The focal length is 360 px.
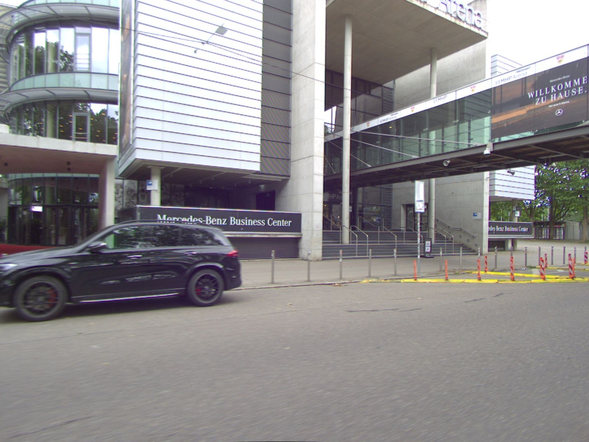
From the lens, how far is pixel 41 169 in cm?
1882

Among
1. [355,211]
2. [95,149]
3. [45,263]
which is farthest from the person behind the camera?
[355,211]

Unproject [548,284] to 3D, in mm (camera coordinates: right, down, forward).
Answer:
(7384, 1766, 10859)

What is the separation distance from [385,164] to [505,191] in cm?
1451

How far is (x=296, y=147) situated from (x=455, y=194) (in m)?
14.5

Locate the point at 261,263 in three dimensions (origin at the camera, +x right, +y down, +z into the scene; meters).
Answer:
(-1.43, 1.75, 15.49)

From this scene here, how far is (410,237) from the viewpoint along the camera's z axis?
1009 inches

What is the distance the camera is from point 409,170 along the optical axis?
2386 centimetres

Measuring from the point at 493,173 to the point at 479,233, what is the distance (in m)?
5.54

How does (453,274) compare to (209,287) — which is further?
(453,274)

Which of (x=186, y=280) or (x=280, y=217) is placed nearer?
(x=186, y=280)

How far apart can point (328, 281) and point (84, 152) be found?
1069 cm

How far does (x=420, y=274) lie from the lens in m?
14.1

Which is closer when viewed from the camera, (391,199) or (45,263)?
(45,263)

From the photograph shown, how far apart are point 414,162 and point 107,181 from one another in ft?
51.4

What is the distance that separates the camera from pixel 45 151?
552 inches

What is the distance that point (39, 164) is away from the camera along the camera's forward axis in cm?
1734

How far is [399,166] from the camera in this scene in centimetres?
2081

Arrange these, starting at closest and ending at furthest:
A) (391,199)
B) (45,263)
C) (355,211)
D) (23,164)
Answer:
(45,263) → (23,164) → (355,211) → (391,199)

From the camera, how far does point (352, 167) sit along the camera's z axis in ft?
75.1

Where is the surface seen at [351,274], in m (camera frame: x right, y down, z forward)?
(2.10, 1.90, 13.56)

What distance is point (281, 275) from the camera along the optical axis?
1264 centimetres

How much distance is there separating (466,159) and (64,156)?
61.3 ft
